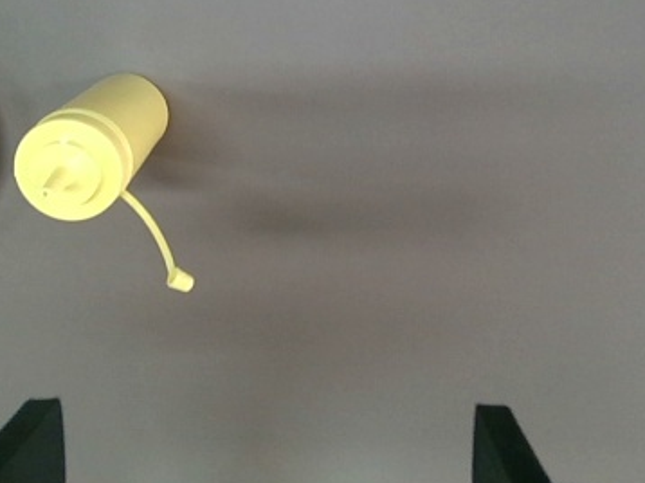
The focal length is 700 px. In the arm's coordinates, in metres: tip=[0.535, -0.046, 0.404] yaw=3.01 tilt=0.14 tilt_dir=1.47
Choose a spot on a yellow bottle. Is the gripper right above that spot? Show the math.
Yellow bottle: pixel (78, 161)
Going straight down, the gripper lands at: (300, 112)
Offset right in the picture ~ -0.121 m
Offset up in the picture ~ 0.005 m, after correcting for the viewing angle (in raw pixels, the point is below the landing spot)
Picture right, in the arm's axes = (cos(yaw), sin(yaw)) = (cos(3.01), sin(3.01)) = (-0.991, 0.131)
Picture up, in the arm's axes = (-sin(yaw), cos(yaw)) = (-0.131, -0.991)
Move = offset right * picture right + offset up * picture up = -0.121 * (-0.991, 0.131) + 0.005 * (-0.131, -0.991) = (0.119, -0.021) m
Goal = tip + move = (0.535, -0.046) + (0.119, -0.021) = (0.654, -0.067) m
Distance to move = sqrt(0.119**2 + (-0.021)**2) = 0.121 m
Lined up (within 0.02 m)? 0.121 >= 0.02, so no
